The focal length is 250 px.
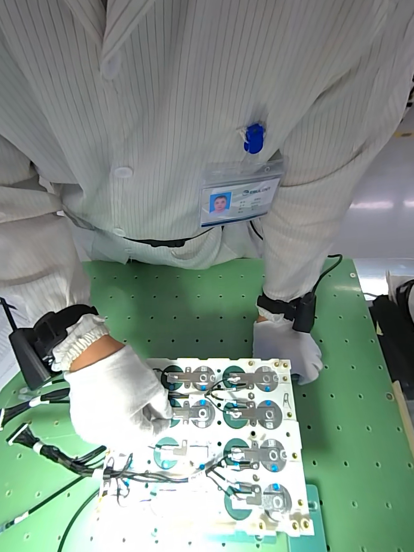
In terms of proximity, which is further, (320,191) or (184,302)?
(184,302)

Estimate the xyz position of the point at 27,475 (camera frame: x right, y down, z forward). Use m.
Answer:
(-0.298, 0.332, 0.423)

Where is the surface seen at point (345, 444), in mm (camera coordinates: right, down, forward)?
(231, 282, 427)

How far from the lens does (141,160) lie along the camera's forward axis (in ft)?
0.893

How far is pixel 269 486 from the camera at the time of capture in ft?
0.951

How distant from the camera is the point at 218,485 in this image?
28.7cm

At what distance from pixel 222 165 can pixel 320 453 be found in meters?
0.473

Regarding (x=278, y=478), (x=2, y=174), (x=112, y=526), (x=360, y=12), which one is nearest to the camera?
(x=360, y=12)

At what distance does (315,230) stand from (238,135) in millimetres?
170

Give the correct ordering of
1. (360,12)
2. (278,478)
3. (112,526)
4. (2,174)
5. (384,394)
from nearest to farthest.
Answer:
(360,12) < (2,174) < (278,478) < (112,526) < (384,394)

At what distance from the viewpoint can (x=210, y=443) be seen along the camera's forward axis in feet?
1.028

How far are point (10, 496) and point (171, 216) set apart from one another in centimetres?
51.6

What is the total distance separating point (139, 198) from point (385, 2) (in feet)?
0.852

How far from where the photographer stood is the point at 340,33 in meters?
0.172

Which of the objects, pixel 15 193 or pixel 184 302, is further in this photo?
pixel 184 302

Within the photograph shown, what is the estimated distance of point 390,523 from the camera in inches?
14.70

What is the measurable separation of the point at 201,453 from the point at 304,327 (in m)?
0.261

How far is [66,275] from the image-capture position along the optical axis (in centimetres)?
28.4

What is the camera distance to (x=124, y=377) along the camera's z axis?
267 mm

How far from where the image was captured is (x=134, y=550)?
0.375 m

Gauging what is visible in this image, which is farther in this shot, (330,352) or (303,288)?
(330,352)

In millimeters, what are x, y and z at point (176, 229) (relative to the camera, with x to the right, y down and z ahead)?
(-43, -66, 362)

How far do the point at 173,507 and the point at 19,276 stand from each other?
31.1cm
